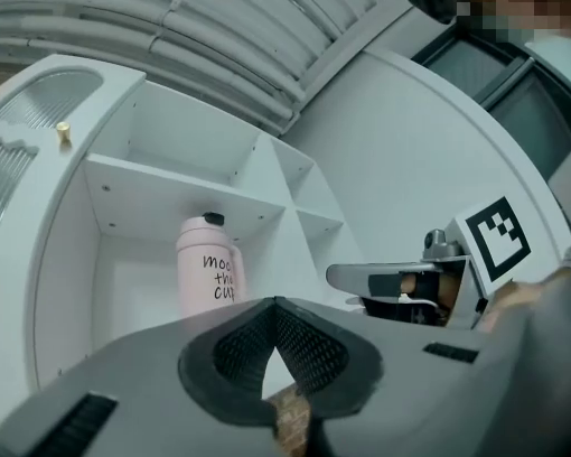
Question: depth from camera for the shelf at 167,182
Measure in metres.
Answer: The camera is 0.215 metres from the shelf at 167,182.

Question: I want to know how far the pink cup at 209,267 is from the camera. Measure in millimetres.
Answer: 230 millimetres, roughly.

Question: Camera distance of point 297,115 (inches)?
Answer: 43.4 inches or so.

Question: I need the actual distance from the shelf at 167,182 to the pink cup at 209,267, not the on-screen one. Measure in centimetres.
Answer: The distance is about 14.6 centimetres.

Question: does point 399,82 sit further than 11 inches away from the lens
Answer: Yes

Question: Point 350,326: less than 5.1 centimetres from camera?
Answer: No

